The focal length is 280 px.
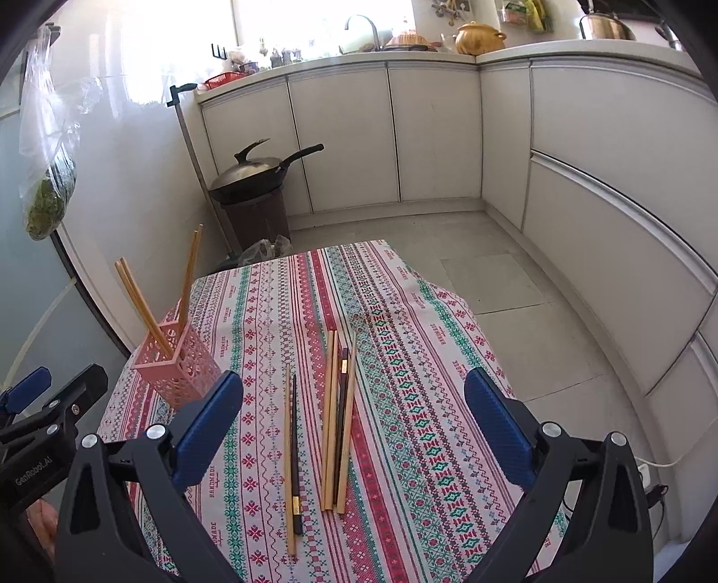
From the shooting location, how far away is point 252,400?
31.6 cm

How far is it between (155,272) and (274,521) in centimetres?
76.4

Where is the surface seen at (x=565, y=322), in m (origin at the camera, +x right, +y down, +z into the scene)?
(0.628, 0.076, 0.644)

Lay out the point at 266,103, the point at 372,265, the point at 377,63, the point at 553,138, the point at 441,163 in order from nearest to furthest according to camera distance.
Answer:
the point at 372,265 → the point at 553,138 → the point at 377,63 → the point at 266,103 → the point at 441,163

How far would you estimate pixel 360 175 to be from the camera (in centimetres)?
112.3

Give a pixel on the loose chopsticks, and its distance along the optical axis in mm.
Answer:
[331,421], 277 mm

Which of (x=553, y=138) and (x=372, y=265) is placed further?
(x=553, y=138)

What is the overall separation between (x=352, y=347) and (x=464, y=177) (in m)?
1.105

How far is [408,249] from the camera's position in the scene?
1053 millimetres

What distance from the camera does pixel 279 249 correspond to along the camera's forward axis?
989 mm

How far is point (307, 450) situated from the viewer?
25.9 cm

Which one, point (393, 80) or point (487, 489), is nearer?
point (487, 489)

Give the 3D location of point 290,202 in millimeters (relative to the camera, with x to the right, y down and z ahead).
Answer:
(-291, -428, 1192)

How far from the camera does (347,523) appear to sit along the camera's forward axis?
0.192m

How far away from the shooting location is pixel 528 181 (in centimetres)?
75.2

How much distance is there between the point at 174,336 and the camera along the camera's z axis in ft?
0.999

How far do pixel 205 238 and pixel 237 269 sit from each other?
1.840 ft

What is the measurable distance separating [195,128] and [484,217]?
1.366m
